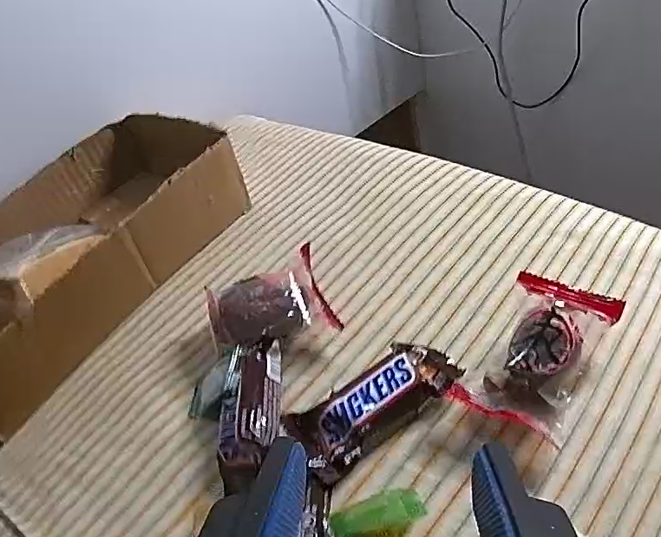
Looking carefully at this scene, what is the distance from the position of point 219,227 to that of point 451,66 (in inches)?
19.07

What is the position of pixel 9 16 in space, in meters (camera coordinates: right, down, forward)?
(-0.267, -0.212, 0.344)

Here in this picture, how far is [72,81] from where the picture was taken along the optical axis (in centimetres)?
41.2

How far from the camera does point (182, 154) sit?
1.372 feet

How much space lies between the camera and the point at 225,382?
244 millimetres

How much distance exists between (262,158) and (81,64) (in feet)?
0.62

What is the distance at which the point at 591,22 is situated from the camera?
1.710ft

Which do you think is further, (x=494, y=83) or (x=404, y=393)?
(x=494, y=83)

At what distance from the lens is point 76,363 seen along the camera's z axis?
1.010 feet

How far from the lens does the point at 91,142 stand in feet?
1.43

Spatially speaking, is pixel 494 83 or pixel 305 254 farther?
pixel 494 83

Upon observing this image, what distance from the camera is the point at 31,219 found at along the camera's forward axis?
0.41 meters

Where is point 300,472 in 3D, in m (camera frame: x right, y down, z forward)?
(-0.007, 0.043, 0.108)

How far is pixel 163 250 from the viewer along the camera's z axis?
0.34m

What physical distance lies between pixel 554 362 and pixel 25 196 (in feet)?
1.37

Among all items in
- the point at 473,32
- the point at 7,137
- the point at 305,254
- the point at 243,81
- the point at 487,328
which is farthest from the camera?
the point at 473,32

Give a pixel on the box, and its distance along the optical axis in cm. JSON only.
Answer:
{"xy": [173, 224], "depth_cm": 33.9}

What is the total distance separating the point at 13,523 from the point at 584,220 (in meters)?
0.38
